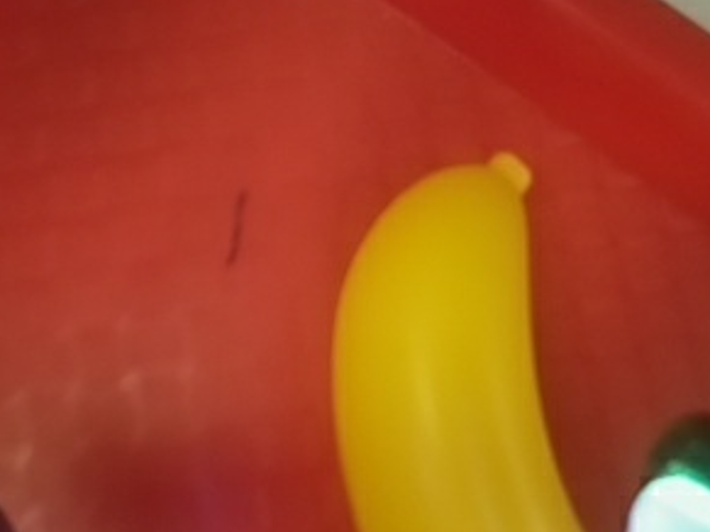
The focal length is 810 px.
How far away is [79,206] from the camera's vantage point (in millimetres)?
124

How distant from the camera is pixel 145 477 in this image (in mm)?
119

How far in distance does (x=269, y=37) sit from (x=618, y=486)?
3.56 inches

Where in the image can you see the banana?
[459,489]

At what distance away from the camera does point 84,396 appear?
0.120 m

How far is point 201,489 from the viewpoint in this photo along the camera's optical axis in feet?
0.391

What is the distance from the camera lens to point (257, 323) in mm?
124

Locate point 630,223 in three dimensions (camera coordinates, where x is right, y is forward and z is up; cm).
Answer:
(4.5, 13.1, 0.7)

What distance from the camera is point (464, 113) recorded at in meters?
0.133

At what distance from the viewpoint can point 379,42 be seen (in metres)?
0.134

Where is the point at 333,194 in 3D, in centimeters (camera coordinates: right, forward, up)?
(-0.4, 12.8, 1.1)

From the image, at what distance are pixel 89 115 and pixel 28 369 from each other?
0.040 meters

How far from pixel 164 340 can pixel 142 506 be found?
0.081 ft

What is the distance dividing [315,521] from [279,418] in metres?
0.016

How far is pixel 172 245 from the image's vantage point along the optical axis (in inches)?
4.90
